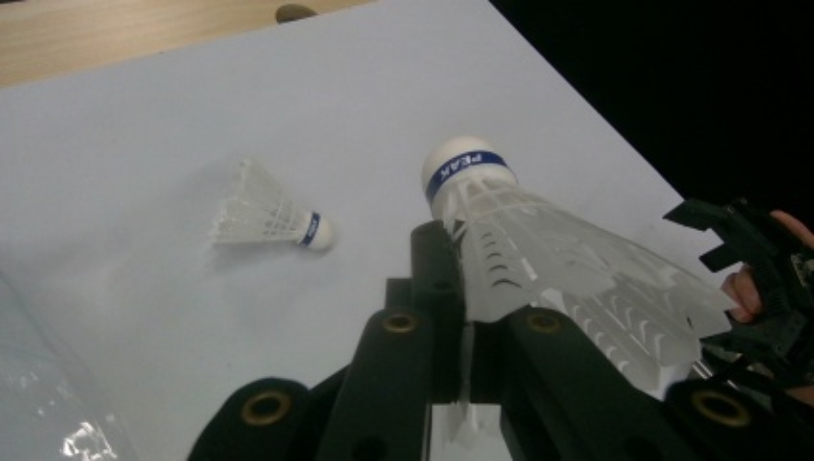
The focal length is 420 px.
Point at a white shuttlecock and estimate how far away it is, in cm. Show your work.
Pixel: (263, 216)
Edge pixels: (229, 198), (329, 243)
Apparent span = sqrt((329 - 229)^2 + (243 - 198)^2) = 110 px
Real span ≈ 7.5 cm
Distance from the camera = focal length * real span / apparent span = 420 * 7.5 / 110 = 28.6 cm
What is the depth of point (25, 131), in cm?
27.6
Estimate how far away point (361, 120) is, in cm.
38.0
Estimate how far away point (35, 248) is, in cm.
24.9
